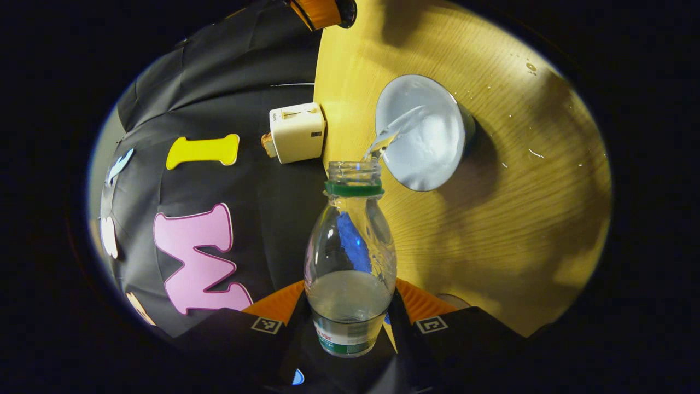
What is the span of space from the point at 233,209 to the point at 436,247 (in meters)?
0.484

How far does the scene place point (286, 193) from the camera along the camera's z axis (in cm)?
49.7

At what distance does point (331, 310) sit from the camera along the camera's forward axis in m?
0.085

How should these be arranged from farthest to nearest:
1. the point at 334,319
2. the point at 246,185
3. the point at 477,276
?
the point at 246,185
the point at 477,276
the point at 334,319

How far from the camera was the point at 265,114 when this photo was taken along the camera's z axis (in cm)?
56.4

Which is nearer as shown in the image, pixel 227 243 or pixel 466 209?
pixel 466 209

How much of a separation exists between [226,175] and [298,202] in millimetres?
259

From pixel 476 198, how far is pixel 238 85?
946 millimetres

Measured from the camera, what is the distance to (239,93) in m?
0.560

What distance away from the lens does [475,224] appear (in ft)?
0.361

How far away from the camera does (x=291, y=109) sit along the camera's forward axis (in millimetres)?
407

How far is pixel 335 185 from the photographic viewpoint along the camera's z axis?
9.2cm

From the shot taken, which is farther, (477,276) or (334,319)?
(477,276)

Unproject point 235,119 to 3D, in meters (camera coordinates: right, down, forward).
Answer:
(-0.440, -0.353, 0.501)

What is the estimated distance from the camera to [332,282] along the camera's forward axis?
0.290ft

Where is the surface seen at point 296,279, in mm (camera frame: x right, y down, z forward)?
(-133, 228, 386)

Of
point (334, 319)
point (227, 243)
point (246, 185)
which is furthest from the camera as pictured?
point (246, 185)

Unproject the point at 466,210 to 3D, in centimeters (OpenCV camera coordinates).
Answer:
(9.4, 1.0, 11.7)

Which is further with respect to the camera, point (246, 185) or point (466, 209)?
point (246, 185)

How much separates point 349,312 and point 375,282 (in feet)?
0.088

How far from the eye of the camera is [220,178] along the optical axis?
0.430 meters

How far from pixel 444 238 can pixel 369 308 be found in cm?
10.8

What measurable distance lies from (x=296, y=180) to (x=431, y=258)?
0.464 m
